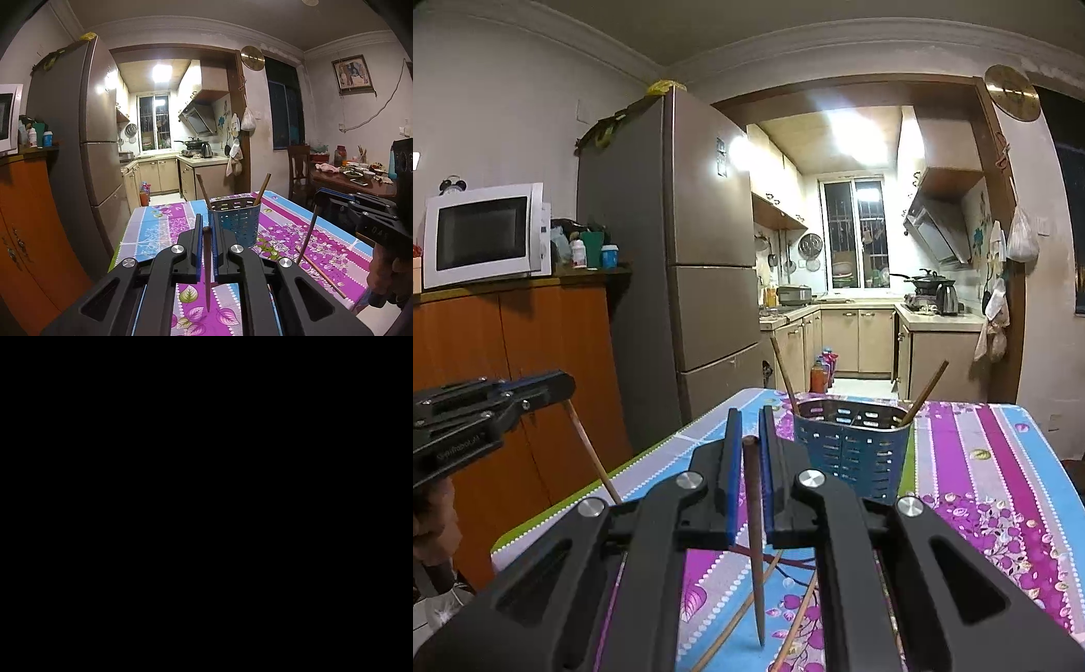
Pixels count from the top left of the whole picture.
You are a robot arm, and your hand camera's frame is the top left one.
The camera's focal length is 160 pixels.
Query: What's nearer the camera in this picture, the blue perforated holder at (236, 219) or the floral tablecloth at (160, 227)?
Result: blue perforated holder
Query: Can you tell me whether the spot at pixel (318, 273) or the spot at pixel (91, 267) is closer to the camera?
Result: spot at pixel (318, 273)
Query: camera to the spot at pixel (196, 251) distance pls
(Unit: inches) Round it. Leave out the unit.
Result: 3
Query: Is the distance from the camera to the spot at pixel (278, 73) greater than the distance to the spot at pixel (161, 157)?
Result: No.
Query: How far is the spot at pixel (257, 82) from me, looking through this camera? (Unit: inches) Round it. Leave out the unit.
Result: 62
